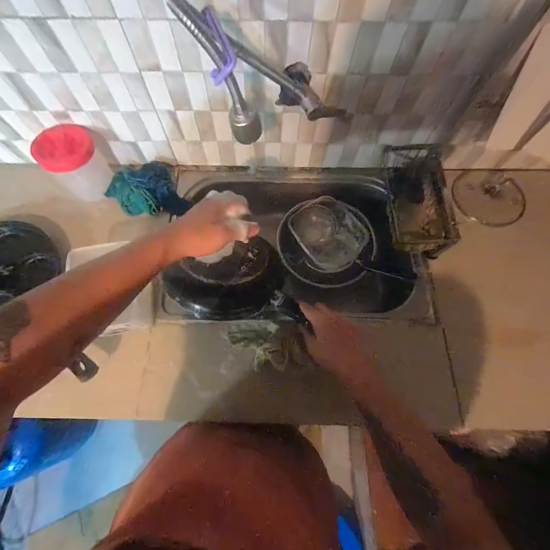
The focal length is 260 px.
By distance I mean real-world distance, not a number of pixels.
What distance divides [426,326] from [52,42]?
33.78 inches

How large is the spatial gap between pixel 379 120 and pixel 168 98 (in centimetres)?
43.6

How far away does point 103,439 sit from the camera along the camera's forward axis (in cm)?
121.2

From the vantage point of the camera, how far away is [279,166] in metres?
0.674

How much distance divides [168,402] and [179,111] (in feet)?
1.913

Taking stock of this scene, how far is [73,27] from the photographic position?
403mm

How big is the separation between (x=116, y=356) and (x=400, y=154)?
79.0 centimetres

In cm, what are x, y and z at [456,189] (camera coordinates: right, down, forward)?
(45.9, -21.7, 68.4)

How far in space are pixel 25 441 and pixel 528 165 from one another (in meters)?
1.677

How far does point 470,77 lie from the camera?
486 millimetres

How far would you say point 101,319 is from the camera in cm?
26.9

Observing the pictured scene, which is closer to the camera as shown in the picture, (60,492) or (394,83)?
(394,83)

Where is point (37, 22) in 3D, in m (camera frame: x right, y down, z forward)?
(-0.373, -0.395, 0.396)

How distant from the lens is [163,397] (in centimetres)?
49.8

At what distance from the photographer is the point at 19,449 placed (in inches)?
32.68

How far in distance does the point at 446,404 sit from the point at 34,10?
956 mm

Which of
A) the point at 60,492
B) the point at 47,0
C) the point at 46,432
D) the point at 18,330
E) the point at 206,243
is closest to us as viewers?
the point at 18,330

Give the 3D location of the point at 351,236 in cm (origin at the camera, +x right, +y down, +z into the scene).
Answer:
(19.7, -10.0, 69.3)

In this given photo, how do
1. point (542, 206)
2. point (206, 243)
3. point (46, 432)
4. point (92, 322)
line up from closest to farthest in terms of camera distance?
1. point (92, 322)
2. point (206, 243)
3. point (542, 206)
4. point (46, 432)

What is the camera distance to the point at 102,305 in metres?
0.265

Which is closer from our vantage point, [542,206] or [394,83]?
[394,83]

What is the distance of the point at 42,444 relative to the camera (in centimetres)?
88.5
